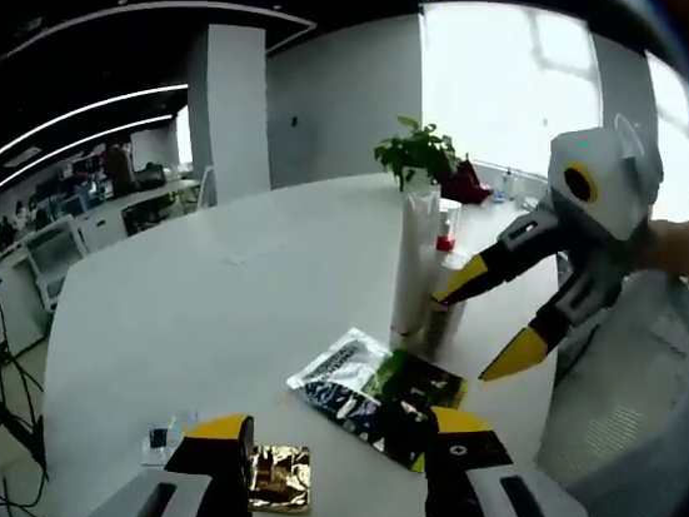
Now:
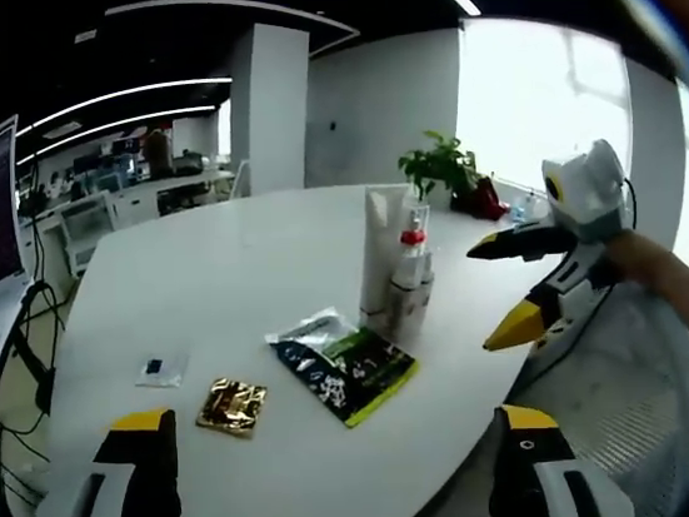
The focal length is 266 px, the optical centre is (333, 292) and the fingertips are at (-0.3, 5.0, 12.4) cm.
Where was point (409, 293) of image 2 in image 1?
[451, 307]
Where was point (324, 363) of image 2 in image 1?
[367, 403]
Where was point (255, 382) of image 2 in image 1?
[289, 442]
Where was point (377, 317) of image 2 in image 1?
[412, 336]
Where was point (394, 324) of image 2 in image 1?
[434, 343]
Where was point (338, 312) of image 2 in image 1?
[363, 335]
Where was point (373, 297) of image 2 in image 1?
[409, 315]
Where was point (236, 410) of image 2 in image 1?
[281, 483]
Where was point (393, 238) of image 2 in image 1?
[429, 247]
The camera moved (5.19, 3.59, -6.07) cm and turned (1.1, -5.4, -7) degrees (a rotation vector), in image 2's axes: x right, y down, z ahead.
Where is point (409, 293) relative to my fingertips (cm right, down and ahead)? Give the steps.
Match in image 1: (451, 307)
Lens distortion: too large to triangulate
Estimated depth ≈ 29.5 cm
Right of the camera ≈ 8.7 cm
Down from the camera ≈ 0.2 cm
From the fingertips = (right, down, depth) − fingertips = (8.7, 0.2, 29.5) − (-0.3, 5.0, 12.4) = (9.0, -4.8, 17.1) cm
Would the fingertips close on that exact spot? no
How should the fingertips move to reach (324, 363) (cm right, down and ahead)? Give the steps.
Match in image 1: (367, 403)
Lens distortion: small
Corrected for the turn = (367, 403) rotated by (-1.1, 5.4, 7) degrees = (379, 416)
Disparity in x = 379 − 324 = 55 px
Pixels from centre = 379 − 333 = 46 px
Depth = (focal length × move right − pixels from centre × move ahead) ÷ disparity = (266 × 5.19 − 46 × (-6.07)) ÷ 55 = (1380.54 − (-279.22)) ÷ 55 = 1659.76 ÷ 55 = 30.2 cm
Right of the camera ≈ -1.0 cm
Down from the camera ≈ 8.3 cm
From the fingertips = (right, down, depth) − fingertips = (-1.0, 8.3, 30.2) − (-0.3, 5.0, 12.4) = (-0.7, 3.3, 17.8) cm
Would the fingertips close on that exact spot? no
